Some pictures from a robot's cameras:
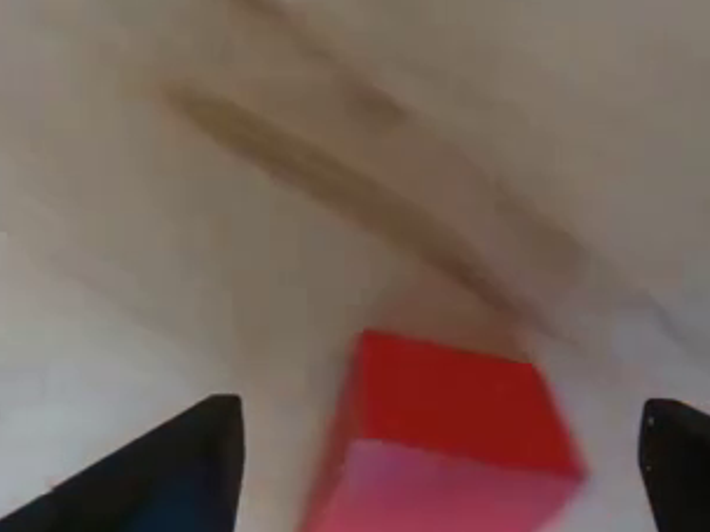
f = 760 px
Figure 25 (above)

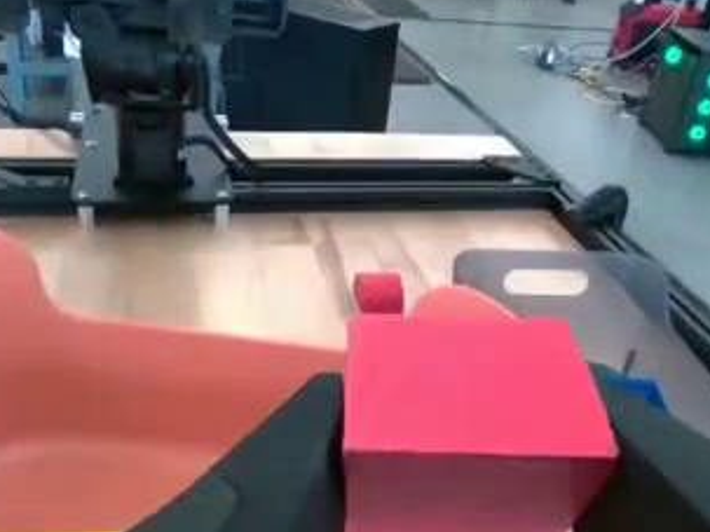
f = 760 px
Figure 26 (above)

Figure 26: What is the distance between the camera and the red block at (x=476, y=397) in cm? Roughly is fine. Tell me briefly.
9 centimeters from the camera.

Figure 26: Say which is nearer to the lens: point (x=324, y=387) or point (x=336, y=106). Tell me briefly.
Point (x=324, y=387) is in front.

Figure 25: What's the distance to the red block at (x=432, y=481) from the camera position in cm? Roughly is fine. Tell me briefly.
Looks like 10 centimeters.

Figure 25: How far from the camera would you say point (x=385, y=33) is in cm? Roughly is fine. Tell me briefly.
10 centimeters.

